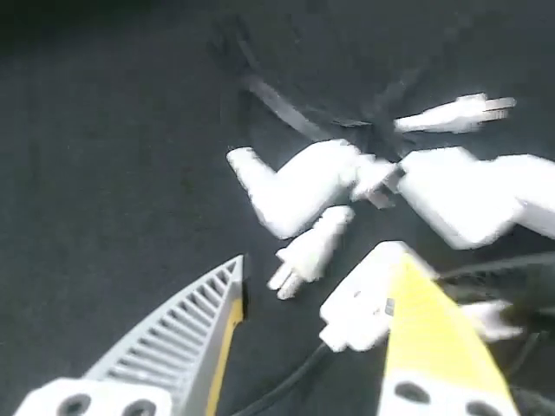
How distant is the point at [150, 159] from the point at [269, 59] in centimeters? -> 10.7
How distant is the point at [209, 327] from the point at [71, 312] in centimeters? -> 15.4
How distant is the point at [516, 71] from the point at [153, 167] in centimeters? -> 23.7
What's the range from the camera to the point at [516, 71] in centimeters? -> 25.1
